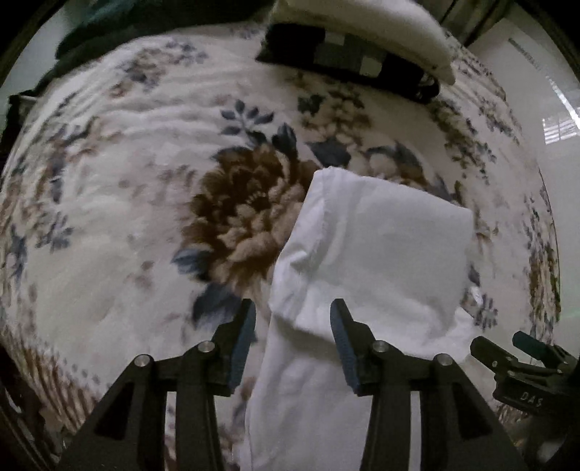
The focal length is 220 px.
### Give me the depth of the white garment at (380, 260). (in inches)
7.4 inches

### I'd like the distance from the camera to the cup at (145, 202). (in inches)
I can't tell, because I don't see any cup.

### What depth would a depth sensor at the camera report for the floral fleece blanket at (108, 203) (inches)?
7.5 inches

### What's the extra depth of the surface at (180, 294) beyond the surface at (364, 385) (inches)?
4.8 inches

